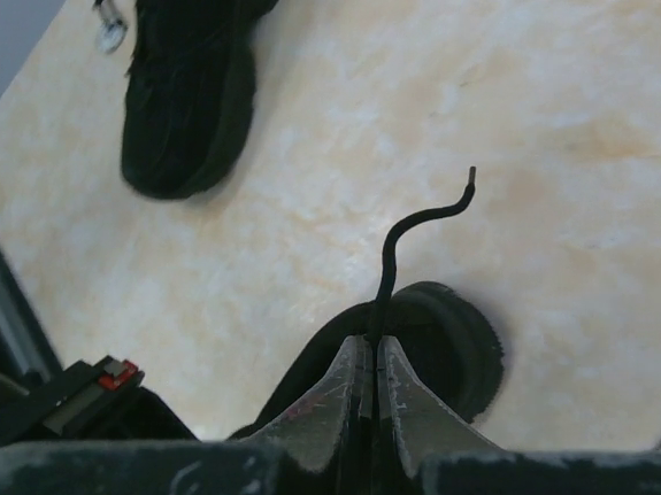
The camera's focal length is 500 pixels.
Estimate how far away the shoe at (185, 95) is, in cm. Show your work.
Actual span ≈ 9.4 cm
Opposite edges: (128, 89), (252, 104)
Span in the image = √((252 - 128)² + (104 - 89)²) = 125 px
Depth = focal length × actual span / span in the image = 500 × 9.4 / 125 = 37.6 cm
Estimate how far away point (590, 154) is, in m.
0.313
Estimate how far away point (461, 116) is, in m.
0.351
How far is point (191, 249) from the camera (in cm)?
43.2
